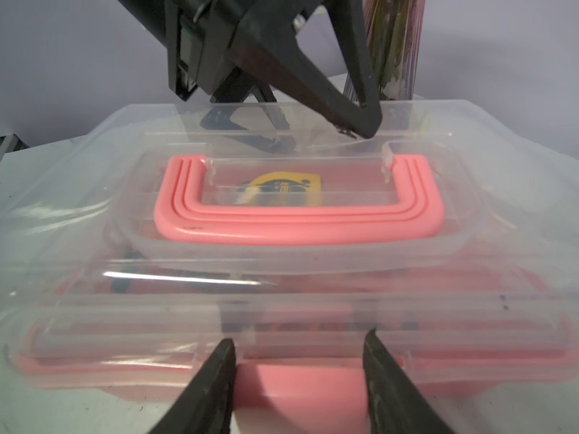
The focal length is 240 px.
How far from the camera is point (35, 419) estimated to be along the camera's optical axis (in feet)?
0.513

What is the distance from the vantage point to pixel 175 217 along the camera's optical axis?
10.6 cm

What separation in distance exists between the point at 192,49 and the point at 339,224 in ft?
0.309

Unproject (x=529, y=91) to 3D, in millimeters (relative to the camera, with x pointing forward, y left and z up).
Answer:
(365, -375, 182)

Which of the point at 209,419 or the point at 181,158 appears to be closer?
the point at 209,419

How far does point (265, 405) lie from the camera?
0.079 meters

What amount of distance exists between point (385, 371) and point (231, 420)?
0.194ft

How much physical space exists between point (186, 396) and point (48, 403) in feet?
0.558

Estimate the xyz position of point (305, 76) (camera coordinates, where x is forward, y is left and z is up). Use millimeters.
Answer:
(107, -7, 58)

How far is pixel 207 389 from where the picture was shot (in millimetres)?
70

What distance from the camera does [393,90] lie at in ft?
1.018

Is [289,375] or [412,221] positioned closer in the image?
[289,375]

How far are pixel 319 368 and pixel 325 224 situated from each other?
5.0 cm

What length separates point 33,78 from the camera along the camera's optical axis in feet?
1.259

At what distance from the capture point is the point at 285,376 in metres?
0.080

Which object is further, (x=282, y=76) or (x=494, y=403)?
(x=494, y=403)

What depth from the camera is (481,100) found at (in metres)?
0.424

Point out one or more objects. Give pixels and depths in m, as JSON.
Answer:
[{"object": "handle", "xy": [299, 225], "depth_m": 0.105}]
